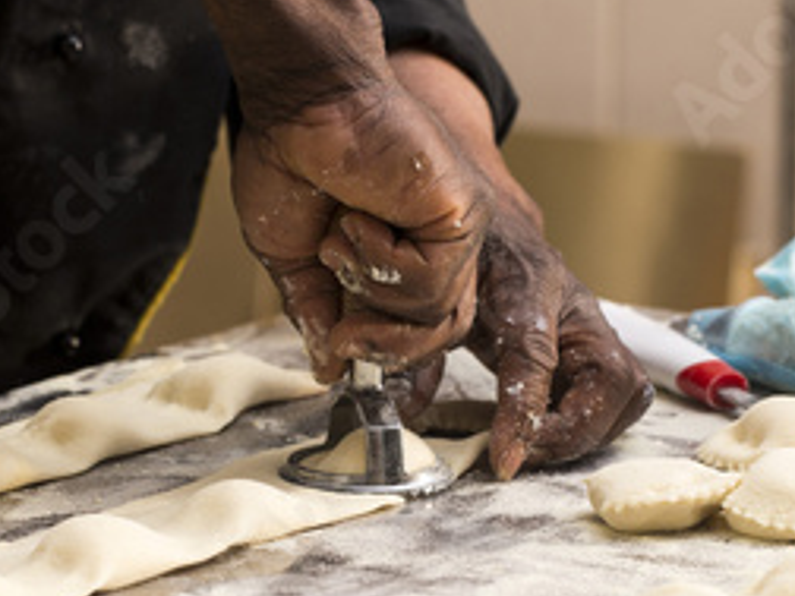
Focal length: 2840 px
Query: what depth is the metal ravioli cutter at
Reply in plain English.
Result: Estimated at 1.20 m.
Query: what depth is the red-handled tool at
Reply in plain English.
Result: Estimated at 1.34 m.
Query: the red-handled tool broader than 0.046 m
(yes/no)
Result: No.
